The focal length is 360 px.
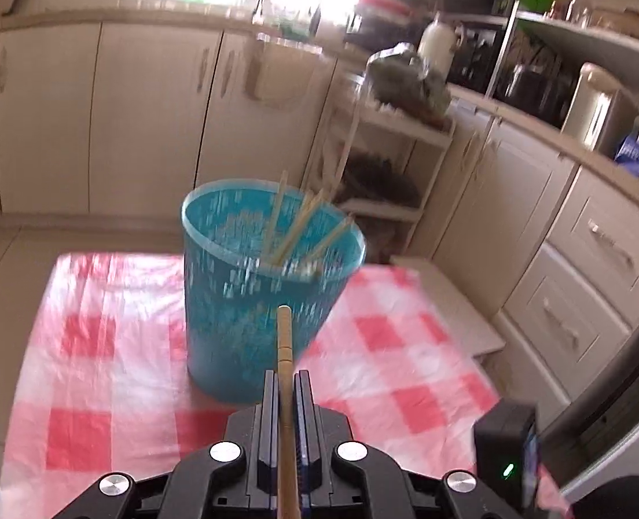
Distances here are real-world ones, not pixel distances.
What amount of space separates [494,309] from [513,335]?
10.2cm

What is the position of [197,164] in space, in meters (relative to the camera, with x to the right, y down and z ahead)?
(-0.392, -0.319, 1.095)

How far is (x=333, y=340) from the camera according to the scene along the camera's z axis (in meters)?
0.398

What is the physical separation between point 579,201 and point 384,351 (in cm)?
65.7

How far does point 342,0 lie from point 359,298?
159.2 centimetres

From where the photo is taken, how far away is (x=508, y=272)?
87.4 cm

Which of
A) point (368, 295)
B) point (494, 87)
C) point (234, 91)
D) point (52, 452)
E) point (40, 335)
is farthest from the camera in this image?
point (494, 87)

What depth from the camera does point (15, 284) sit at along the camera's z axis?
0.772 metres

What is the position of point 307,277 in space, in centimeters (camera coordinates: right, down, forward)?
(-0.7, 1.1, 21.3)

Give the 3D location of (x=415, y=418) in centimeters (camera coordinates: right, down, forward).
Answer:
(10.4, 16.2, 33.5)

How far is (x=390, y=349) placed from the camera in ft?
1.359

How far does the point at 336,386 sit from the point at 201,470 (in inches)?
11.63

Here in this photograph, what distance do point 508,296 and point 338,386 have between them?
2.371 ft

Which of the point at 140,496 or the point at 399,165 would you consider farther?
the point at 399,165

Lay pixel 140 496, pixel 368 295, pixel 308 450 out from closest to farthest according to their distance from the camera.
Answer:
pixel 140 496 < pixel 308 450 < pixel 368 295

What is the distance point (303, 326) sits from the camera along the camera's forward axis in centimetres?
24.4

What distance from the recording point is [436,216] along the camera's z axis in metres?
1.152

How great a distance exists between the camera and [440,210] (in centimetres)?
113.3

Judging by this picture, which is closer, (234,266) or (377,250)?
(234,266)

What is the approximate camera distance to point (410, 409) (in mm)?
344

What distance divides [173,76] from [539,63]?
1.371 m

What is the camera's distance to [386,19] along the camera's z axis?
117.7cm

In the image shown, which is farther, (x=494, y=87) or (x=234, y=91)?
(x=494, y=87)
